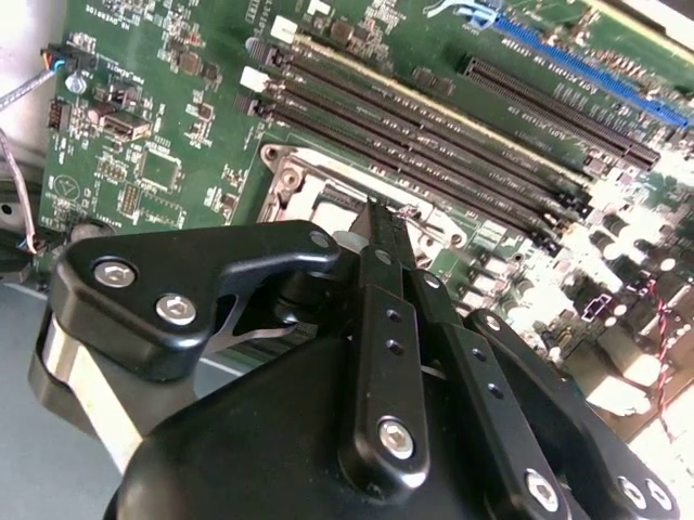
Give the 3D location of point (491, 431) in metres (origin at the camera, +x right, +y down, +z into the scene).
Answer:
(0.025, 0.030, 0.072)

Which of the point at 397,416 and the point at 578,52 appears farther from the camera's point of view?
the point at 578,52

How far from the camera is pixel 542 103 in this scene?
0.548 feet

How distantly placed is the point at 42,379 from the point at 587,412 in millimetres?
114

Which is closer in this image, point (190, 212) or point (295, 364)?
point (295, 364)

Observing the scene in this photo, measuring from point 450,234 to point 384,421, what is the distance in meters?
0.147

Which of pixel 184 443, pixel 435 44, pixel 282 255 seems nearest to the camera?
pixel 184 443

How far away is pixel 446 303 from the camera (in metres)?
0.117

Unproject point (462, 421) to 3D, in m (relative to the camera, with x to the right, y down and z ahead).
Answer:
(0.022, 0.031, 0.079)

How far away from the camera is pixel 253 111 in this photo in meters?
0.167

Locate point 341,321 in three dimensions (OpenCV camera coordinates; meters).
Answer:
(-0.001, 0.015, 0.103)

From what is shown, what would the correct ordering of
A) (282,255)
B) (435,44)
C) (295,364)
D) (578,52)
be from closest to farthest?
(295,364) < (282,255) < (578,52) < (435,44)

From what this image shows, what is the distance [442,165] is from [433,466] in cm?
14.0

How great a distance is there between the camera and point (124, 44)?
175 millimetres

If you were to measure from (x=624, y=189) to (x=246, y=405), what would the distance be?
7.64 inches

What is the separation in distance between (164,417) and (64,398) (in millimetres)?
27

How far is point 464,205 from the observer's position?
0.191 m

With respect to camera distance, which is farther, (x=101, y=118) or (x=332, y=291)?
(x=101, y=118)

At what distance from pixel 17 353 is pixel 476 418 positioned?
210 millimetres

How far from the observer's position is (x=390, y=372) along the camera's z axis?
0.247 feet

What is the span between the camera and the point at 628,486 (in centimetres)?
8.0

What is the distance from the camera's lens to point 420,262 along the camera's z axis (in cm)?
20.5

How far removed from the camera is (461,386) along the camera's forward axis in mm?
84
